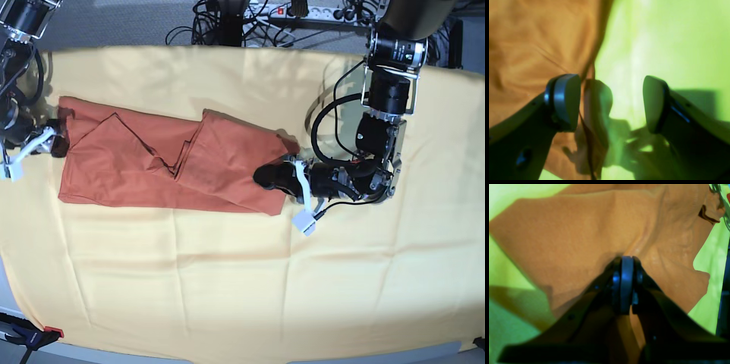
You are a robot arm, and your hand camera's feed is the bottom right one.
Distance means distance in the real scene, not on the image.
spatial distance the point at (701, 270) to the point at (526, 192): 26.7 centimetres
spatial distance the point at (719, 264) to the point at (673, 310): 29.5 centimetres
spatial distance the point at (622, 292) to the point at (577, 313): 3.9 centimetres
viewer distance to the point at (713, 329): 22.5 centimetres
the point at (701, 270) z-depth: 23.3 centimetres
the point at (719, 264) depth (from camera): 27.2 centimetres
